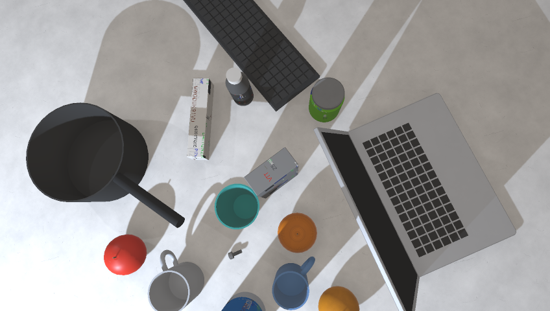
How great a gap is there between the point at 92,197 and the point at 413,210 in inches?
25.50

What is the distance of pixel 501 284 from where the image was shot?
66.0cm

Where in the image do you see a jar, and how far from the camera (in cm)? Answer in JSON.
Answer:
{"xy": [326, 99], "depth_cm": 63.7}

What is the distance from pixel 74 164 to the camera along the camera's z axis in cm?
75.1

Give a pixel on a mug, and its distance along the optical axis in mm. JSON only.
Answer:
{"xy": [292, 285], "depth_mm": 680}

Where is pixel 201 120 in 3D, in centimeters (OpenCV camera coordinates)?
(-16.1, -7.6, 70.7)

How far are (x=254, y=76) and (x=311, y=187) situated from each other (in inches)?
11.20

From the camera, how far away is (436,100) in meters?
0.72

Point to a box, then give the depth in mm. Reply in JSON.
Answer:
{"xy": [272, 173], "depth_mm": 553}

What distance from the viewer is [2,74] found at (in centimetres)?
80.4

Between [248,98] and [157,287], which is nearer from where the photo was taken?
[157,287]

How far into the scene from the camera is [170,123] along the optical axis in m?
0.76

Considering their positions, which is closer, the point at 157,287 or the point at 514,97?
the point at 157,287

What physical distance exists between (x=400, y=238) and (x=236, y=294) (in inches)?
14.30

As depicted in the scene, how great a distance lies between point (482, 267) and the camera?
2.187ft

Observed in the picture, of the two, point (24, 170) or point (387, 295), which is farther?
point (24, 170)

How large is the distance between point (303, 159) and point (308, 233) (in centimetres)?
17.1

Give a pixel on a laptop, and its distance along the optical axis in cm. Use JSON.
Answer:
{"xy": [415, 193], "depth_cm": 68.6}

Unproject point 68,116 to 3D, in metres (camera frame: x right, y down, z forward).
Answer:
(-0.443, -0.083, 0.694)

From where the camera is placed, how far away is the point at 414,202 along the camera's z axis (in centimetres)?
68.3

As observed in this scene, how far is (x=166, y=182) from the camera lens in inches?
28.96
